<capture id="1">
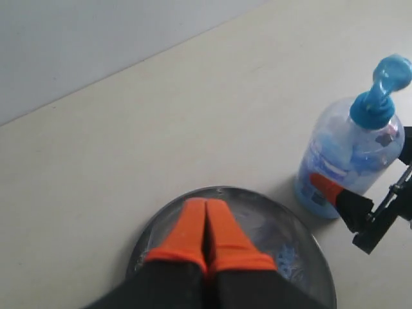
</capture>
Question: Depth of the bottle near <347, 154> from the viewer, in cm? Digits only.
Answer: 34.0

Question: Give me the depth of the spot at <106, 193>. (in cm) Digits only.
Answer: 46.3

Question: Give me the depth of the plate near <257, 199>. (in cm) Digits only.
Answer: 45.4

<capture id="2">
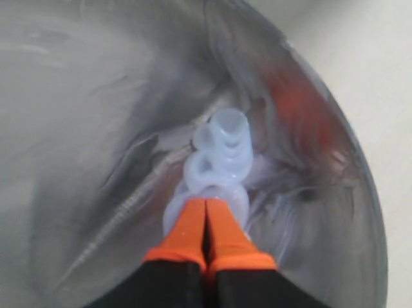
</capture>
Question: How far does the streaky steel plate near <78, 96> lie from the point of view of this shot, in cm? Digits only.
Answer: 11.5

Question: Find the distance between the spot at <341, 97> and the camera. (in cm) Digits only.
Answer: 12.8

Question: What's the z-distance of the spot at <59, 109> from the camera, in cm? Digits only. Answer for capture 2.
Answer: 11.5

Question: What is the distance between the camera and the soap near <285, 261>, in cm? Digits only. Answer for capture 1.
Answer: 42.0

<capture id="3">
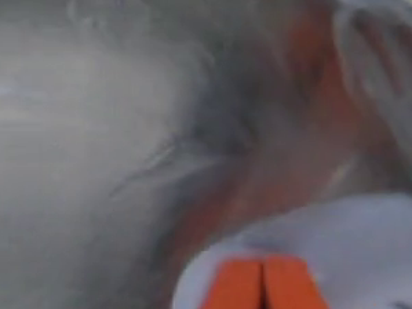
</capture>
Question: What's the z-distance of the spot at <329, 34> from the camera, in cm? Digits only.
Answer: 11.3

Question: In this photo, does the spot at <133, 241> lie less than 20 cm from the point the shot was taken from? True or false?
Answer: true

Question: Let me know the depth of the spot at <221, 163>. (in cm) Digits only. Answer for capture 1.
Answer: 49.6

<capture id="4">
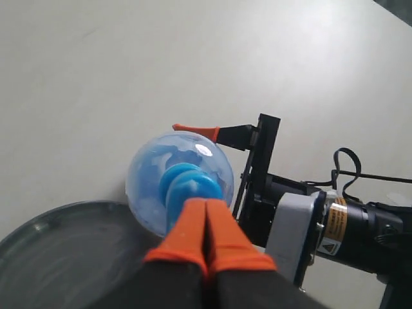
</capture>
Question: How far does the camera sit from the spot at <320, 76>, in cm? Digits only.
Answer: 55.4

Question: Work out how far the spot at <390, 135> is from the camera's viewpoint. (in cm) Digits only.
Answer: 53.7

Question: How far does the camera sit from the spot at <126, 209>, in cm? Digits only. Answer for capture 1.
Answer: 45.1

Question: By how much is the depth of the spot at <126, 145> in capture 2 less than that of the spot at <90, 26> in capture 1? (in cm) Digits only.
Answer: 36.6

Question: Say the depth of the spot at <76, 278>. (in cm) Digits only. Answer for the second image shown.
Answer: 12.3

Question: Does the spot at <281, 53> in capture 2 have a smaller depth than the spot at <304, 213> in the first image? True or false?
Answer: true

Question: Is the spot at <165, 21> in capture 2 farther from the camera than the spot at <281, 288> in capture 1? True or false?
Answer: true

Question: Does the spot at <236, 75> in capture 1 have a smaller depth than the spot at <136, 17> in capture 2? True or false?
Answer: false

